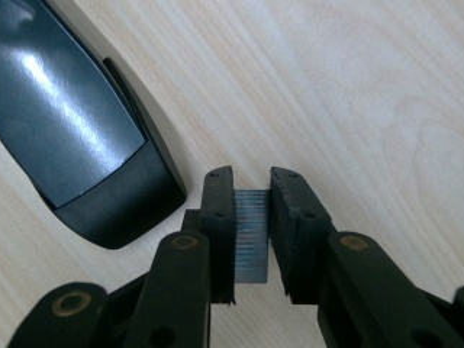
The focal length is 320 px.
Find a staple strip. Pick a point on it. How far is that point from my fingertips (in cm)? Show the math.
Where the fingertips would meet: pixel (249, 192), depth ≈ 11.2 cm
Staple strip: pixel (251, 235), depth ≈ 9.6 cm
Ahead = object depth - fingertip depth = 9.6 - 11.2 = -1.6 cm
Right of the fingertips ≈ -0.1 cm
Down from the fingertips ≈ 1.2 cm
Straight-line distance = √(ahead² + right² + down²) = √((-1.6)² + (-0.1)² + 1.2²) = 2.0 cm
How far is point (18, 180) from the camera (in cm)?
13.4
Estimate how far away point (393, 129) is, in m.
0.126
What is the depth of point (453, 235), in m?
0.129
